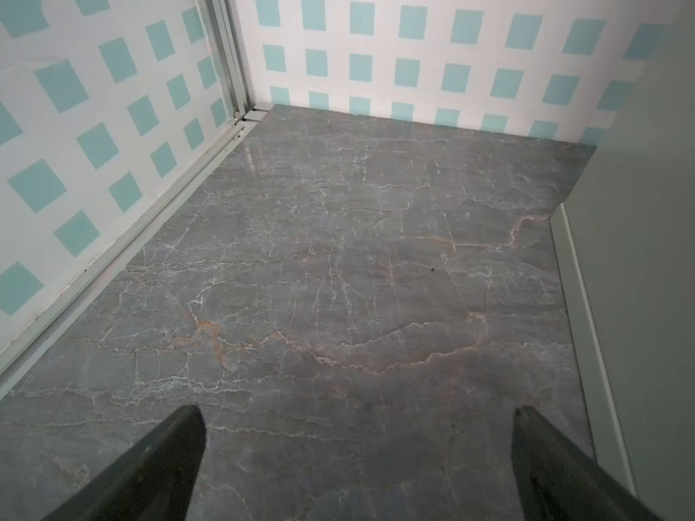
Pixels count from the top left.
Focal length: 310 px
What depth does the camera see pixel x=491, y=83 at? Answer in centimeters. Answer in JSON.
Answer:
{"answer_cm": 36.4}
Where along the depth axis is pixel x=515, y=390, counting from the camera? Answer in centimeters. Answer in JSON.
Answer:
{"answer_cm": 18.0}
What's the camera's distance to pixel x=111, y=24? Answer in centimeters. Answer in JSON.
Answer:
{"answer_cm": 27.8}
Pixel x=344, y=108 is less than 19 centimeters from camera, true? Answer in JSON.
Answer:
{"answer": false}
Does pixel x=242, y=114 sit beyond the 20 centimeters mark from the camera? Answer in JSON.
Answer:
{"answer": true}
